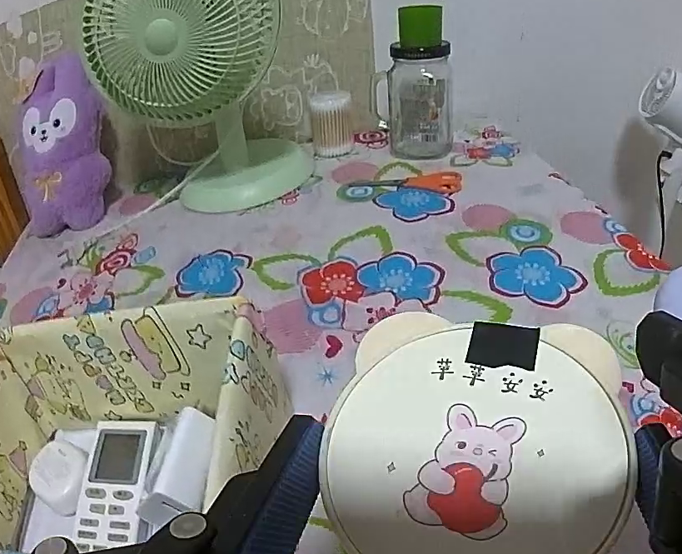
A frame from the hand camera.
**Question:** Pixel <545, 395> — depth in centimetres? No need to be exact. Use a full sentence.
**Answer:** Along the camera's viewing axis, pixel <545, 395> is 11 cm out.

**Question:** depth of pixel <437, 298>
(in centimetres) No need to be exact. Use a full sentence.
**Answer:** Relative to the camera, pixel <437, 298> sits at a depth of 40 cm.

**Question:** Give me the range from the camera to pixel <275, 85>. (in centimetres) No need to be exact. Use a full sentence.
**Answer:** Pixel <275, 85> has a depth from the camera of 68 cm.

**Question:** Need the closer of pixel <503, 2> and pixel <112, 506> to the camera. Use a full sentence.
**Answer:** Comparing pixel <503, 2> with pixel <112, 506>, the nearer to the camera is pixel <112, 506>.

